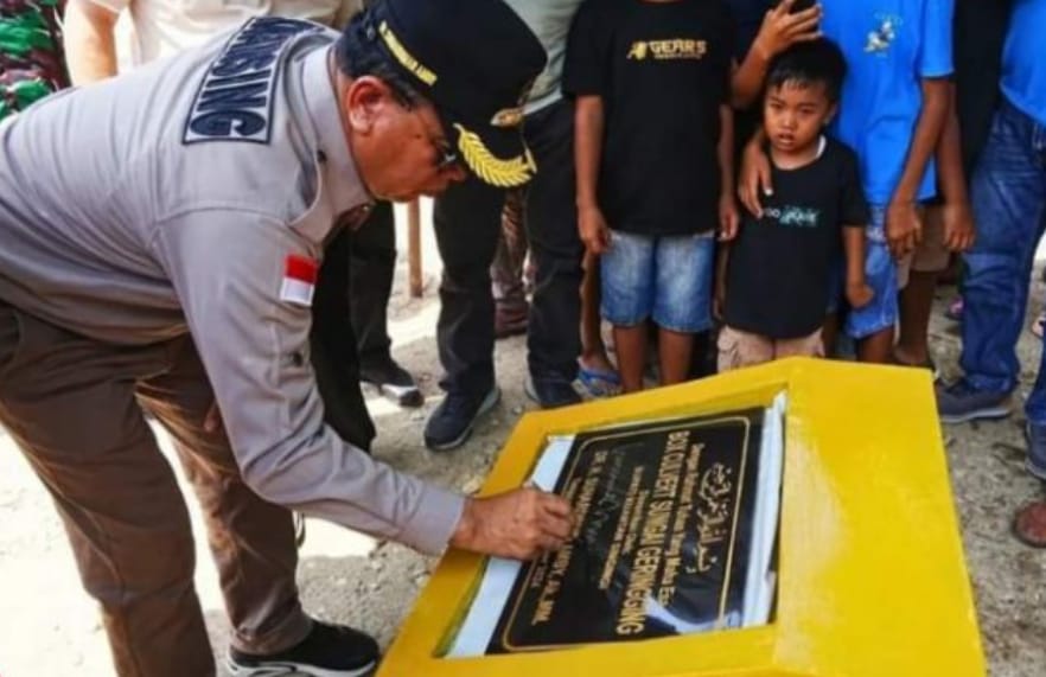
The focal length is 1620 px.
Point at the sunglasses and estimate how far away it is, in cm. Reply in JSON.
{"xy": [438, 144], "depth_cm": 274.4}
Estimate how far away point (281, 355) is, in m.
2.79
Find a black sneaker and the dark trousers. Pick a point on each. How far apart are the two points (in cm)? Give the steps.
Black sneaker: pixel (970, 403), depth ~ 433.8 cm
Dark trousers: pixel (549, 257), depth ~ 427.6 cm
Gap in the image plane ~ 118.9 cm
Depth gap = 433.8 - 427.6 = 6.2 cm
Straight-line distance = sqrt(gap in the image plane**2 + depth gap**2) = sqrt(118.9**2 + 6.2**2) = 119.1 cm
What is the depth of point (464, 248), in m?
4.20
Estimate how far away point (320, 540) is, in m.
4.05
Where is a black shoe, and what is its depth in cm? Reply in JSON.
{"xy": [457, 419], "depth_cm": 436.9}
